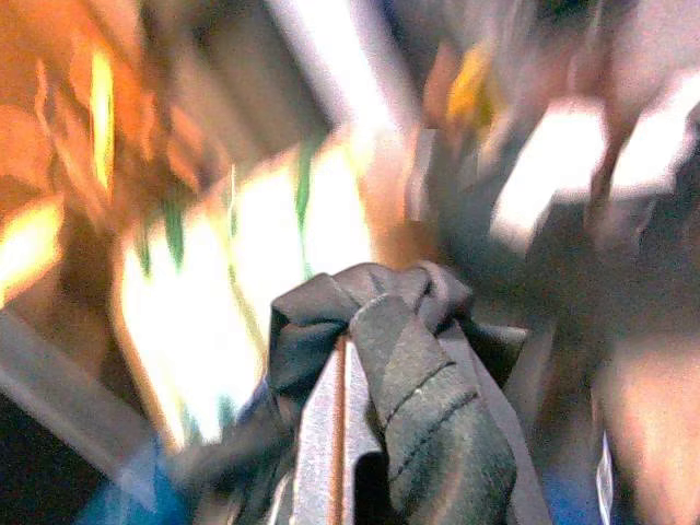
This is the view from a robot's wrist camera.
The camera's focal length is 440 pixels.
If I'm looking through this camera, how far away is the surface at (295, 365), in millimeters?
102
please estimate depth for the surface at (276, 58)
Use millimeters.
872
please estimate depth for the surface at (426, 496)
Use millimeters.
61
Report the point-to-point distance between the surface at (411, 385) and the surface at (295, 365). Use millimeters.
41
